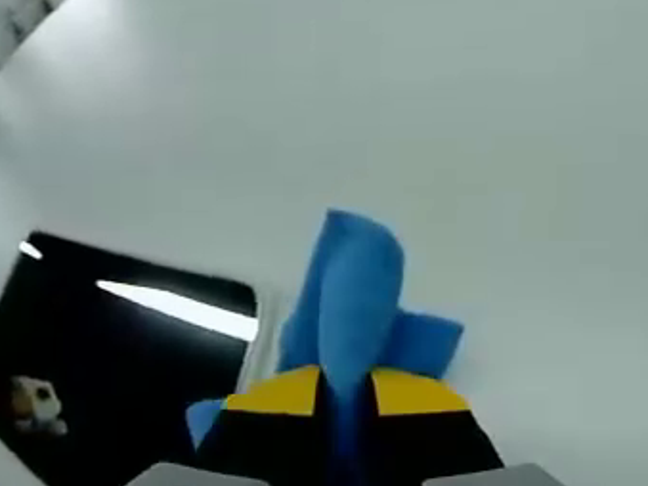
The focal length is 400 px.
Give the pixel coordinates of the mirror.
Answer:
(121, 362)

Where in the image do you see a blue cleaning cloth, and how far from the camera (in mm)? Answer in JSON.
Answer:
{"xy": [346, 295], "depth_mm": 117}

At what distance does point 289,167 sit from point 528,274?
144 mm

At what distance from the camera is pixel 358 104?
0.805 ft

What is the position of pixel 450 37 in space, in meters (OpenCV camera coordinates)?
(0.094, -0.149, 0.259)

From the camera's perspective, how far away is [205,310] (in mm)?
197

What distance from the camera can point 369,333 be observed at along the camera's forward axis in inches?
4.34

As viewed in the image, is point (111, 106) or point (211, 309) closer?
point (211, 309)

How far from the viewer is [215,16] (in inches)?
14.48

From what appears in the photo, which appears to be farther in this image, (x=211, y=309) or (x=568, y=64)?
(x=568, y=64)

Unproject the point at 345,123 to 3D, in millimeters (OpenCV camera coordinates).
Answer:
(13, -73, 240)

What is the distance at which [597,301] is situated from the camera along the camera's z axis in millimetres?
153

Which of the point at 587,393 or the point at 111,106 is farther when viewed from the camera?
the point at 111,106

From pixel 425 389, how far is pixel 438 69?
0.719 feet

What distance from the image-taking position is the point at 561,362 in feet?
0.481

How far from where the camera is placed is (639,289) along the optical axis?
147 mm

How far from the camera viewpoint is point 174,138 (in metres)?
0.275

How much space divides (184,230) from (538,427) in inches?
8.30

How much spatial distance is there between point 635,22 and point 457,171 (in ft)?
0.784
